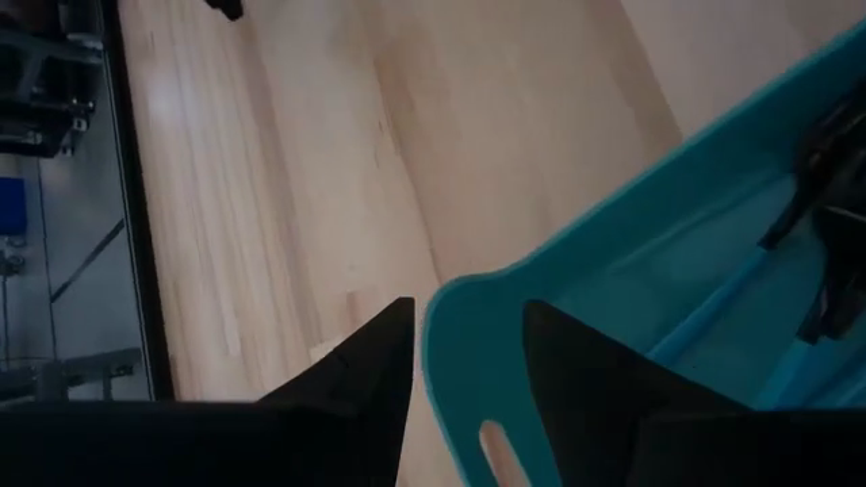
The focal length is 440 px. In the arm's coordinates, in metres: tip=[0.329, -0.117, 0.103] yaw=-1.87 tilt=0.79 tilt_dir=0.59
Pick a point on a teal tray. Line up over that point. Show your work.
Teal tray: pixel (632, 265)
Going straight down, the gripper lands at: (607, 312)
Error right in the picture ≈ 0.012 m
Error up in the picture ≈ 0.020 m
Picture right, in the arm's axes = (cos(yaw), sin(yaw)) = (cos(-1.87), sin(-1.87)) = (-0.295, -0.956)
Picture up, in the arm's axes = (-sin(yaw), cos(yaw)) = (0.956, -0.295)
Move = error right · picture right + error up · picture up = 0.012 · (-0.295, -0.956) + 0.020 · (0.956, -0.295) = (0.016, -0.017) m
New position = tip + move = (0.329, -0.117) + (0.016, -0.017) = (0.345, -0.134) m
Length of the move = √(0.016² + (-0.017)²) = 0.023 m
Lined up before the move (within 0.02 m)? 0.023 ≥ 0.02, so no
